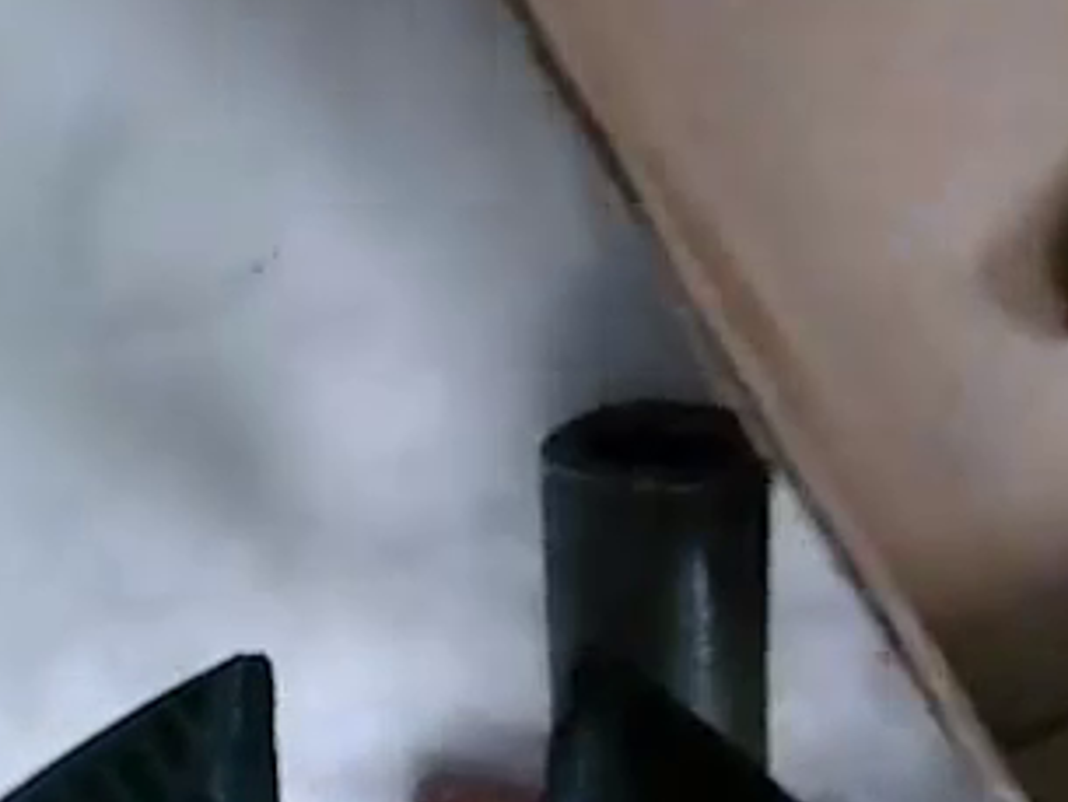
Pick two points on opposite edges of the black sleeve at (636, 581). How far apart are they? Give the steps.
True span ≈ 1.7 cm
Endpoints: (548, 581), (768, 581)
Apparent span = 768 - 548 = 220 px
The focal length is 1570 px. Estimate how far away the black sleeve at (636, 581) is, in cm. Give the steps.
Distance = focal length × true span / apparent span = 1570 × 1.7 / 220 = 12.1 cm
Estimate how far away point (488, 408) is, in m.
0.13
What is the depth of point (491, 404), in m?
0.13
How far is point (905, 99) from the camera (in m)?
0.12
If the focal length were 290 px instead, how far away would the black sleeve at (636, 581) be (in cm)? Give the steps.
Distance = focal length × true span / apparent span = 290 × 1.7 / 220 = 2.2 cm
